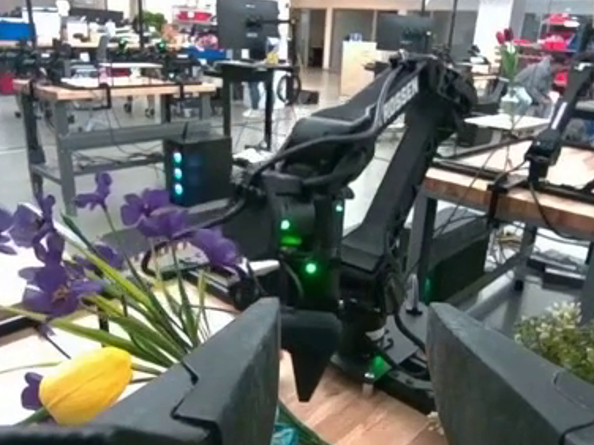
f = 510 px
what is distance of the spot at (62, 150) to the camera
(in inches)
131.9 inches
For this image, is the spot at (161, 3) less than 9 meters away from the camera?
yes
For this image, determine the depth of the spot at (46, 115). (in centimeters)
348.8 centimeters
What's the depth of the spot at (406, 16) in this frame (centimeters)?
468.5 centimeters
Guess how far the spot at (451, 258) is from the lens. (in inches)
81.4 inches
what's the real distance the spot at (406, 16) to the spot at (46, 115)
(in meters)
3.156 meters
